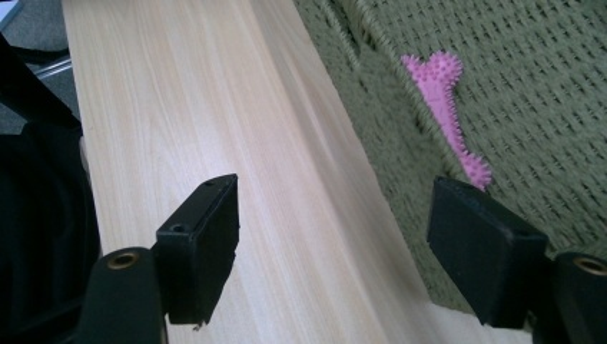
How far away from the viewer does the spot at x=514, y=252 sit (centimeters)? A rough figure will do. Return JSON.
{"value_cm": 7}
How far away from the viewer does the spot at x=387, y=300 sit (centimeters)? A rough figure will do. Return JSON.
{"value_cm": 22}
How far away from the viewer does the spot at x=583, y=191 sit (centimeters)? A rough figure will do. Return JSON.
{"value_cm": 23}
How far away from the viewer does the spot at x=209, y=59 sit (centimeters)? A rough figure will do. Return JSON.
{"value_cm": 31}
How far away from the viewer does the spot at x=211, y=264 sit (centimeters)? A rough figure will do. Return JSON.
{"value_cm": 8}
